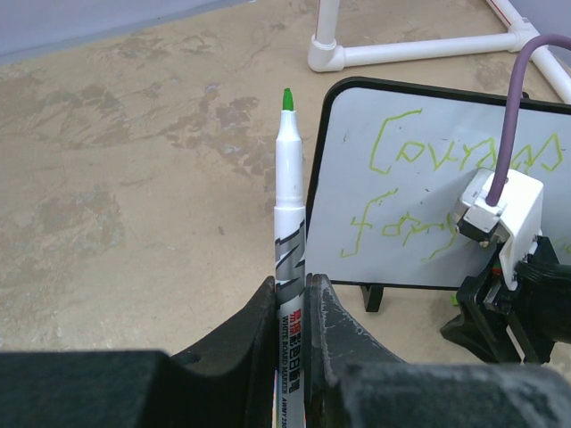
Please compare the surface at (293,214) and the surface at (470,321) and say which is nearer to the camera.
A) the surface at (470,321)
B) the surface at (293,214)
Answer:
B) the surface at (293,214)
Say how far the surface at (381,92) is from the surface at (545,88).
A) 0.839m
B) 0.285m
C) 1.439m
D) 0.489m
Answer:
D) 0.489m
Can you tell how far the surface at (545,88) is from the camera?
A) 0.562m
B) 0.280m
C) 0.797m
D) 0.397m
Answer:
A) 0.562m
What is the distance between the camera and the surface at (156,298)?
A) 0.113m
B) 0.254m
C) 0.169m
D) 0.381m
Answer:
D) 0.381m
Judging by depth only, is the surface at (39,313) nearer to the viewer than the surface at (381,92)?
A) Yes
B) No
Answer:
B) No
